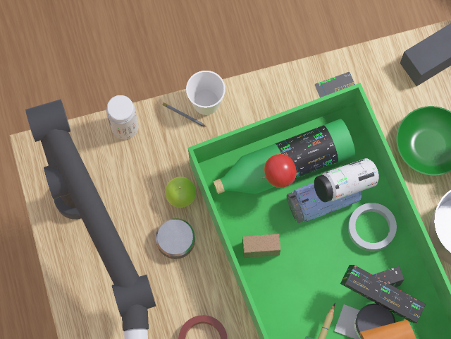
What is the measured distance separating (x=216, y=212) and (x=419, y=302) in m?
0.46

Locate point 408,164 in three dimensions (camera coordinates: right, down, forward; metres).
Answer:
(0.400, -0.012, 2.811)

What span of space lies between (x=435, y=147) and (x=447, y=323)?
1.288ft

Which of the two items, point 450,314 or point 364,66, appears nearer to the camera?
point 450,314

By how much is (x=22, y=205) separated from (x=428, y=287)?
4.635 feet

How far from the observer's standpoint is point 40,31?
387.8 cm

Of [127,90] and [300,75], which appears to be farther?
[127,90]

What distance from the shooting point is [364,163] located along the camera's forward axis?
2717 millimetres

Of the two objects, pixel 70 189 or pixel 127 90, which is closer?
pixel 70 189

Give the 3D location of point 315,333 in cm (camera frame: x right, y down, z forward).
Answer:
(19.2, 35.0, 274.6)

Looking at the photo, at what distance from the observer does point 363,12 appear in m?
3.89

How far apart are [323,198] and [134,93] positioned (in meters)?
1.25

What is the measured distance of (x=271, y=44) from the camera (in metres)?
3.86

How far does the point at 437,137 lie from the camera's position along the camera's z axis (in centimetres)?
286.4

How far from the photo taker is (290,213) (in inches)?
110.97

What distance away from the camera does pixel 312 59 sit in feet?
9.58

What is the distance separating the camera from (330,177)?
105.58 inches
